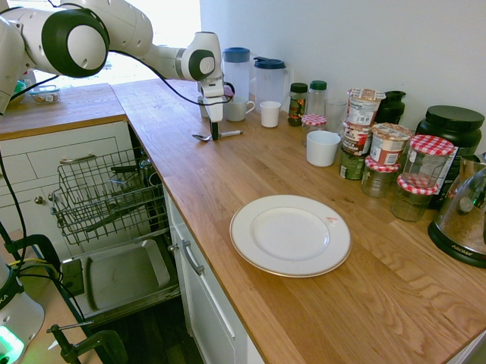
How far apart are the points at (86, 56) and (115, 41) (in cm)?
14.0
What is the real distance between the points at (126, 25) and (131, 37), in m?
0.028
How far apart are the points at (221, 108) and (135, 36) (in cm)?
35.0
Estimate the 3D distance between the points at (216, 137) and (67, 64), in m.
0.599
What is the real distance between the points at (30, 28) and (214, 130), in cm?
60.7
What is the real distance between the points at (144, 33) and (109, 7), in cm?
8.7
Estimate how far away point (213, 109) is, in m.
0.910
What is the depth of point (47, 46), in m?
0.454
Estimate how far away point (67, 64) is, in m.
0.471
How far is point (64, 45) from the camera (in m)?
0.454
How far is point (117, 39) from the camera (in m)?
0.590
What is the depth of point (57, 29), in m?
0.445
